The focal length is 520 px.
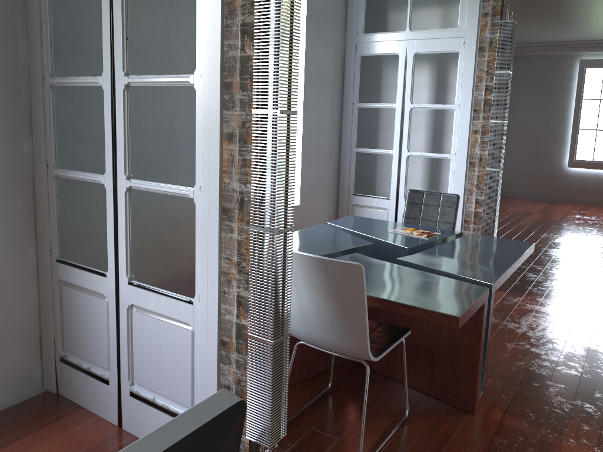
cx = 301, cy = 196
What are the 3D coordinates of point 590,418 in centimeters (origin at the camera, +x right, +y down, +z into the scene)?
(148, 113, 266)

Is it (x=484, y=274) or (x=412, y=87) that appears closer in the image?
(x=484, y=274)

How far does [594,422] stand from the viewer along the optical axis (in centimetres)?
263

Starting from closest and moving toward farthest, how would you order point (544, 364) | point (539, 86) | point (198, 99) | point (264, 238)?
point (264, 238) < point (198, 99) < point (544, 364) < point (539, 86)

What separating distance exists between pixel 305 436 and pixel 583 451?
1274 mm

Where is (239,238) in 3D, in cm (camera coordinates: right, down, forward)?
(-22, 15, 187)

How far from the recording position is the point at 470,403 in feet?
8.74

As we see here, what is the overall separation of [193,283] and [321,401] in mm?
1111

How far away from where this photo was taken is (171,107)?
205 centimetres

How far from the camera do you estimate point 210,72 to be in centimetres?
188

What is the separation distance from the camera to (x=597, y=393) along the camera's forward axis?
2.91 m

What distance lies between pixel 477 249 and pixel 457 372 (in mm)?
950

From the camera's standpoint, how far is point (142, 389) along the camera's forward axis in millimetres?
2346

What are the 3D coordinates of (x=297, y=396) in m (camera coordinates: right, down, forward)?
(-0.02, 1.06, 2.77)

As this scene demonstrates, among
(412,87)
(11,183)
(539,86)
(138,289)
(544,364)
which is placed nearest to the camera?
(138,289)

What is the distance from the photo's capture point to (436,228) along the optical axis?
13.1 feet

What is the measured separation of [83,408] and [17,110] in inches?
59.0

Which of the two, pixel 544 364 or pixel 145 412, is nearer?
pixel 145 412

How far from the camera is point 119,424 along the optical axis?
244cm

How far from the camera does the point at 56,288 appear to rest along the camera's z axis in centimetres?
262

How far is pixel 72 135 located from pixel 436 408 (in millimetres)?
2258

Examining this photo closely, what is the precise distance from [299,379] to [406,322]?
68 centimetres

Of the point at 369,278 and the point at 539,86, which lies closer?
the point at 369,278
